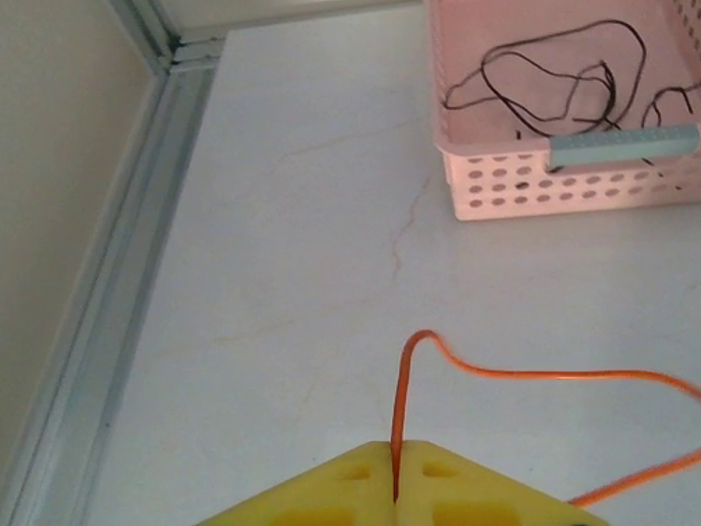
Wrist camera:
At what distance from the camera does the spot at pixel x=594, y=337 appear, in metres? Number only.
0.319
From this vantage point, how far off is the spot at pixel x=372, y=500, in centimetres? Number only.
7.1
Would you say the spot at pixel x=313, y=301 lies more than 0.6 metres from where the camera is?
no
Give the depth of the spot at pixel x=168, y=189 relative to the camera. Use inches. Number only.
18.8
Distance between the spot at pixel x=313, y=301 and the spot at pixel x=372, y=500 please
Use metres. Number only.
0.307
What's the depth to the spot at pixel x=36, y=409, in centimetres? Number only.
40.0
